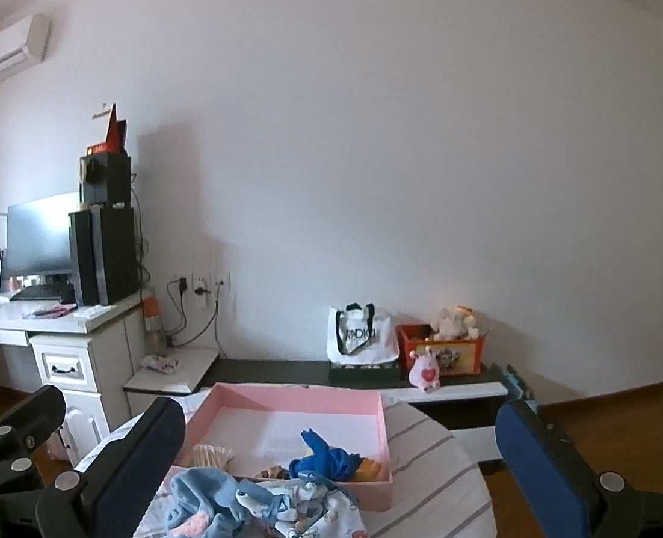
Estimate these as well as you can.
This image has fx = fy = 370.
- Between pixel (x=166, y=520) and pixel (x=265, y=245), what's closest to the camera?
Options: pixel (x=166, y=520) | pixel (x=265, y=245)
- pixel (x=166, y=520)
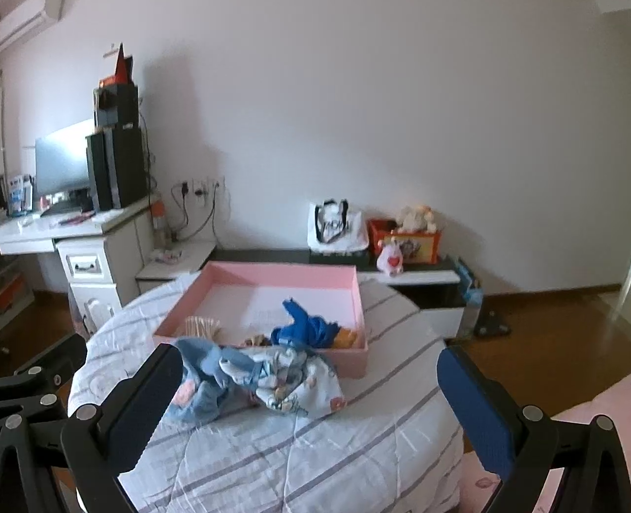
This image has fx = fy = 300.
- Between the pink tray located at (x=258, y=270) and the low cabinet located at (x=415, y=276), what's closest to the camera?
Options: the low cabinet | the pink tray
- the pink tray
